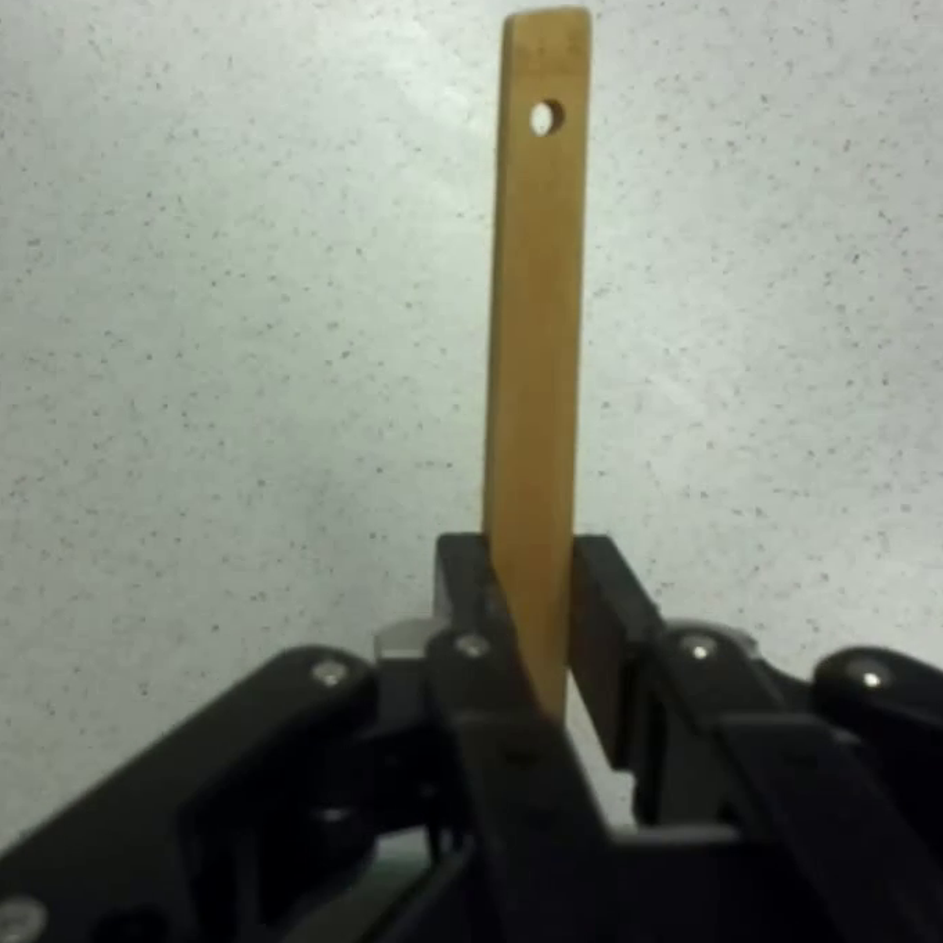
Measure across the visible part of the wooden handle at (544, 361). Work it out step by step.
Real size ~ 1.3 cm
Endpoints: (491, 359), (578, 363)
Apparent size = sqrt((578 - 491)**2 + (363 - 359)**2) = 87 px
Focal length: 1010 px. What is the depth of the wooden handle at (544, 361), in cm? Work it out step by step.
Depth = focal length * real size / apparent size = 1010 * 1.3 / 87 = 15.1 cm
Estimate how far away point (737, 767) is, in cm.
9.6
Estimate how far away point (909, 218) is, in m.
0.287
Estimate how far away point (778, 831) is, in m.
0.088
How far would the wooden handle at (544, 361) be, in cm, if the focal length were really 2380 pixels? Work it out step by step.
Depth = focal length * real size / apparent size = 2380 * 1.3 / 87 = 35.6 cm
